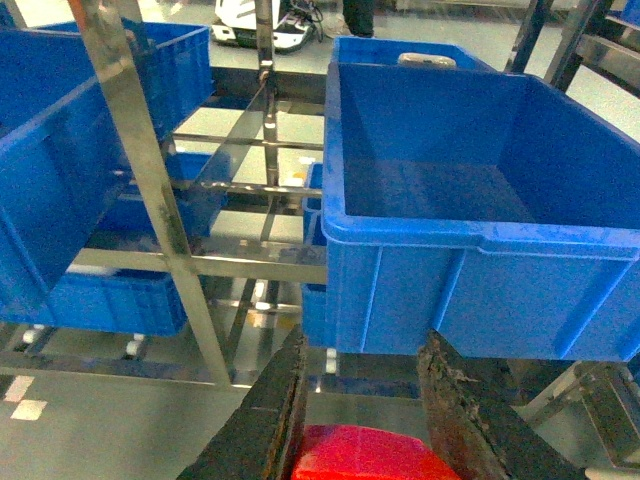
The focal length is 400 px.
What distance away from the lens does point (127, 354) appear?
2.836ft

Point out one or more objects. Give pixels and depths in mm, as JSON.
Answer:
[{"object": "red block", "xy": [370, 455], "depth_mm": 75}]

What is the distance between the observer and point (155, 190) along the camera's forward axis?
0.438 m

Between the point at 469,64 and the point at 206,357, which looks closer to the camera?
the point at 206,357

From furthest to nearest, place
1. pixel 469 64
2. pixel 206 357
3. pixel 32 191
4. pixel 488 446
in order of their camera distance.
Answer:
1. pixel 469 64
2. pixel 206 357
3. pixel 32 191
4. pixel 488 446

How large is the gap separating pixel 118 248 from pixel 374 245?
39.0 cm

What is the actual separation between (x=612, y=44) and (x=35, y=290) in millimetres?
1129

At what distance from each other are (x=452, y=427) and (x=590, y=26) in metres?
1.076

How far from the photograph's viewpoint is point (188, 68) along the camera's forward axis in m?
0.894

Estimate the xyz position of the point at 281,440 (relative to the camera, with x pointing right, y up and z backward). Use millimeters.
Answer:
(-8, -35, -72)

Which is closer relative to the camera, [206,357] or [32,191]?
[32,191]

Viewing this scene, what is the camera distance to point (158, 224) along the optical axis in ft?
1.550

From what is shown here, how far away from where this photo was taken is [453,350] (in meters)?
0.084

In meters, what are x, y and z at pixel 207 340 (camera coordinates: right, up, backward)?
(-0.203, -0.160, -0.689)

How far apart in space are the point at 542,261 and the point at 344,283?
153 mm

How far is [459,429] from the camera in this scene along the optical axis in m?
0.075

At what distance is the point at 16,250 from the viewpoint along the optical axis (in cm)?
39.8

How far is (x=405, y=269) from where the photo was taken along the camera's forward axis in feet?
1.024
